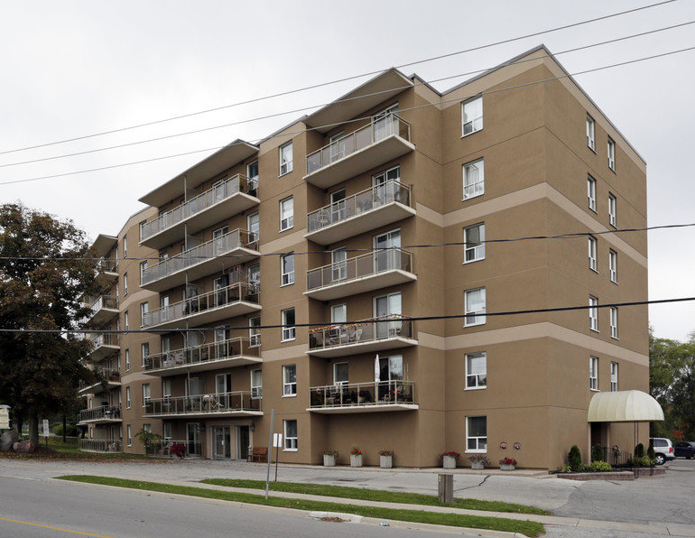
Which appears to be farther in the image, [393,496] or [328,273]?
[328,273]

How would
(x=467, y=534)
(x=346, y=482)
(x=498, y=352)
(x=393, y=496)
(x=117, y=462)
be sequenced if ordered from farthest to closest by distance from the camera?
(x=117, y=462) > (x=498, y=352) > (x=346, y=482) > (x=393, y=496) > (x=467, y=534)

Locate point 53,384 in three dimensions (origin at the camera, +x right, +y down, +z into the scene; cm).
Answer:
(-1470, 579, 3625)

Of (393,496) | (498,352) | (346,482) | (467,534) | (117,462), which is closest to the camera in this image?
(467,534)

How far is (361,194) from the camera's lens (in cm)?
3117

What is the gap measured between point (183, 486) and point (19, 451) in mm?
21063

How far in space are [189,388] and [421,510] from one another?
28.3 metres

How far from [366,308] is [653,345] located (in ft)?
141

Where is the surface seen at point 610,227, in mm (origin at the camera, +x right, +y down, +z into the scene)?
(12791, -1997, 34191)

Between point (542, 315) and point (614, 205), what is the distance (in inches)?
421

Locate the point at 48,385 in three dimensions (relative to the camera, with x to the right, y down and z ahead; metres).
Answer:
(-14.93, 5.82, 36.16)

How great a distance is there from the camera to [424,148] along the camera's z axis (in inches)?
1212

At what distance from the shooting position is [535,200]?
27839 millimetres

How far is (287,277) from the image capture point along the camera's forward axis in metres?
35.2

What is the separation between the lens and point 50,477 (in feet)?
78.9

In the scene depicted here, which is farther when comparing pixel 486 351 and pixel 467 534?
pixel 486 351

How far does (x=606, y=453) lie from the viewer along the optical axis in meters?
32.0

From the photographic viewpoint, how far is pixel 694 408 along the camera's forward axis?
64.5 metres

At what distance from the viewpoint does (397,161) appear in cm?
3117

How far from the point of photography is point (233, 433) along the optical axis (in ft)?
126

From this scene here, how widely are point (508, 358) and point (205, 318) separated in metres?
18.7

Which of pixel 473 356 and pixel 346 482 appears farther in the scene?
pixel 473 356

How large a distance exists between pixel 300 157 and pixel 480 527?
2373 centimetres
